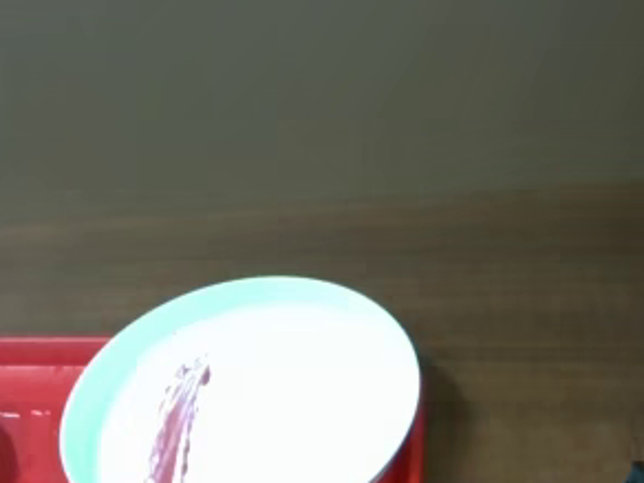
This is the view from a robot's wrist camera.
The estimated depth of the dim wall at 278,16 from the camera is 57.1 centimetres.
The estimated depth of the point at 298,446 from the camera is 35.3 centimetres.
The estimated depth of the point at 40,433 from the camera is 39.5 centimetres.
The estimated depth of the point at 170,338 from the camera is 42.2 centimetres.
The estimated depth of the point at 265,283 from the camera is 43.6 centimetres.
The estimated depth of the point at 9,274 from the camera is 59.3 centimetres.
